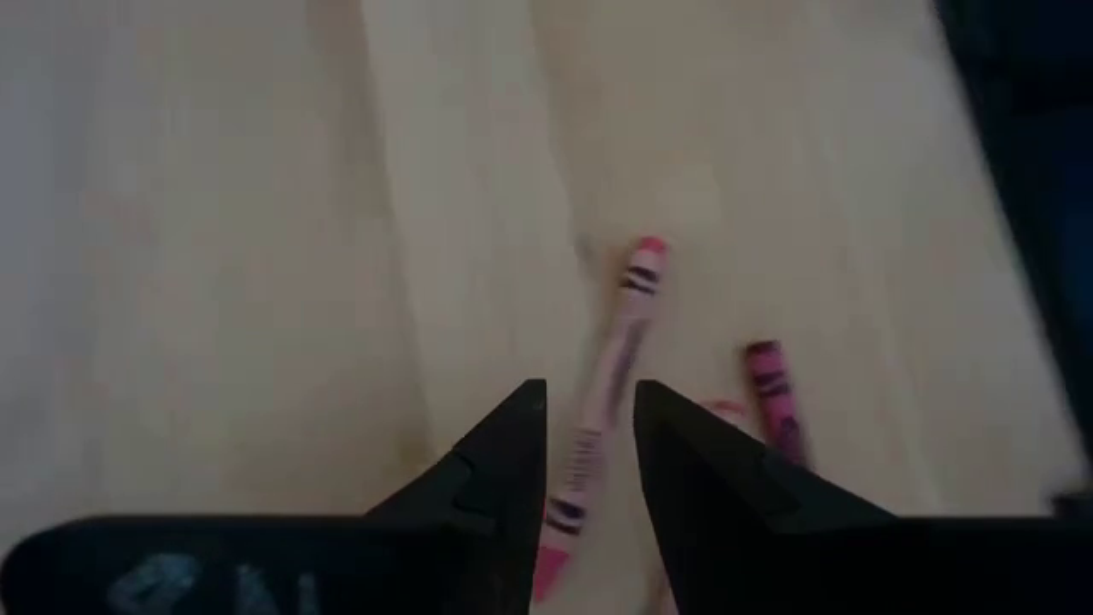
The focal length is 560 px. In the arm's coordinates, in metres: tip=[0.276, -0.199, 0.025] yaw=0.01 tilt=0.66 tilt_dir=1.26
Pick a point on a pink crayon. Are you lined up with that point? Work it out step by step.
Pink crayon: at (619, 325)
Spot straight below the gripper: (562, 420)
Offset right in the picture: about 0.015 m
Offset up in the picture: about 0.026 m
Picture right, in the arm's axes = (cos(yaw), sin(yaw)) = (cos(0.01), sin(0.01)) = (1.000, 0.010)
Picture up, in the arm's axes = (-sin(yaw), cos(yaw)) = (-0.010, 1.000)
Move = offset right * picture right + offset up * picture up = 0.015 * (1.000, 0.010) + 0.026 * (-0.010, 1.000) = (0.015, 0.026) m
Target = tip + move = (0.276, -0.199) + (0.015, 0.026) = (0.291, -0.173) m
Length of the move = sqrt(0.015^2 + 0.026^2) = 0.030 m
Lined up (within 0.02 m)? 0.030 >= 0.02, so no
